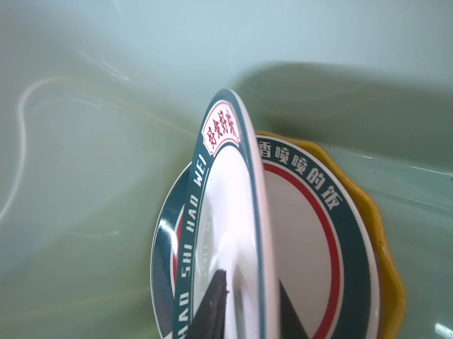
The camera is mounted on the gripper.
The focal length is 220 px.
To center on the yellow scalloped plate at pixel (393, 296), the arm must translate right.
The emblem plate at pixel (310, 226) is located 7.6 centimeters from the end effector's fingertips.
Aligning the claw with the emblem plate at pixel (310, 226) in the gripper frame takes 4.8 centimeters right and 2.4 centimeters down.
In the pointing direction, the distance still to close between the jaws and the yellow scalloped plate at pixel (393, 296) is 1.3 centimeters.
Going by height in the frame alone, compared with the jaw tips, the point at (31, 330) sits lower.
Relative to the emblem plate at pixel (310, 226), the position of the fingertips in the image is lower.
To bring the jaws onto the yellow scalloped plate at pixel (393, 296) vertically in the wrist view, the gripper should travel 3.4 centimeters down.
